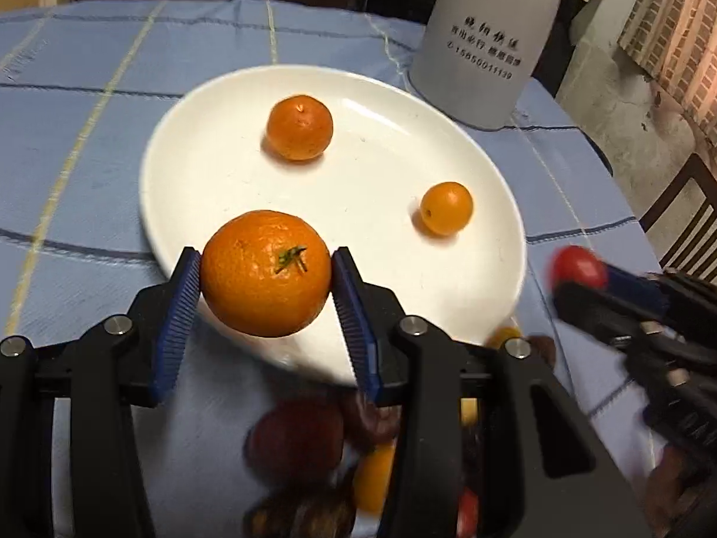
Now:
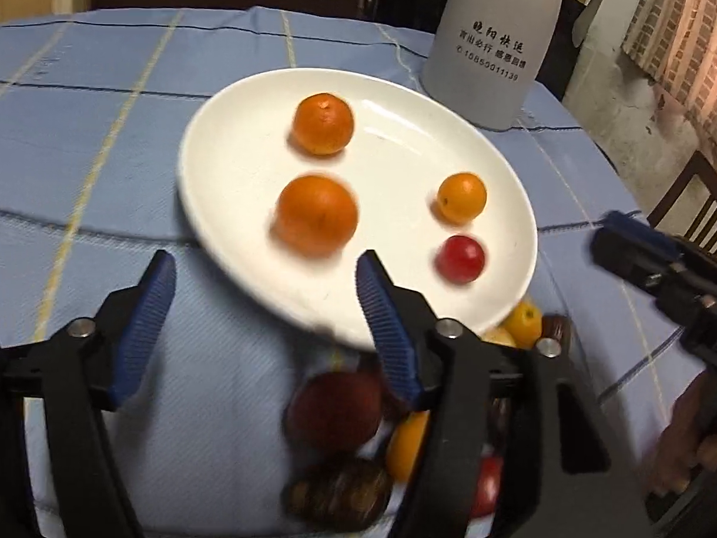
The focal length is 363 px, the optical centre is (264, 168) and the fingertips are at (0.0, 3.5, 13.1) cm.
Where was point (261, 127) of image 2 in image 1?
[235, 130]
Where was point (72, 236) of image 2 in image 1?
[38, 248]
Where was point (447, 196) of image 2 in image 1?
[431, 207]
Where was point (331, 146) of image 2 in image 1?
[307, 151]
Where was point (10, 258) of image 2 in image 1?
out of view
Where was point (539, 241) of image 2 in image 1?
[528, 253]
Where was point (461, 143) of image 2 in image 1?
[448, 149]
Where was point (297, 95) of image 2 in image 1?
[273, 96]
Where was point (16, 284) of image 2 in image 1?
out of view
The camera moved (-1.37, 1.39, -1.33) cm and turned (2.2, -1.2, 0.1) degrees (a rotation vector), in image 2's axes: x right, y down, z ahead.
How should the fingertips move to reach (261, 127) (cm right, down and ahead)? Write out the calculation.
In image 1: (235, 130)
Lens distortion: small
Corrected for the turn = (235, 130) rotated by (-2.2, 1.2, -0.1) degrees = (243, 144)
Shift in x = 243 − 261 = -18 px
Pixels from centre = 243 − 264 = -21 px
Depth = (focal length × move right − pixels from centre × move ahead) ÷ shift = (363 × (-1.37) − (-21) × (-1.33)) ÷ (-18) = (-497.31 − 27.93) ÷ (-18) = -525.24 ÷ (-18) = 29.2 cm
Right of the camera = (x − centre x) × depth ÷ focal length = (261 − 264) × 29.2 ÷ 363 = -0.2 cm
Down from the camera = (y − centre y) × depth ÷ focal length = (127 − 168) × 29.2 ÷ 363 = -3.3 cm
From the fingertips = (right, down, depth) − fingertips = (-0.2, -3.3, 29.2) − (0.0, 3.5, 13.1) = (-0.2, -6.8, 16.1) cm
Between the fingers? no
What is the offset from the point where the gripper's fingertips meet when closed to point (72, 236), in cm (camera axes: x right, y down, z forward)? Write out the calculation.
In image 1: (38, 248)
Lens distortion: too large to triangulate
Depth ≈ 20.0 cm
Right of the camera ≈ -11.9 cm
Down from the camera ≈ 4.3 cm
From the fingertips = (right, down, depth) − fingertips = (-11.9, 4.3, 20.0) − (0.0, 3.5, 13.1) = (-11.9, 0.8, 6.9) cm
Between the fingers? no
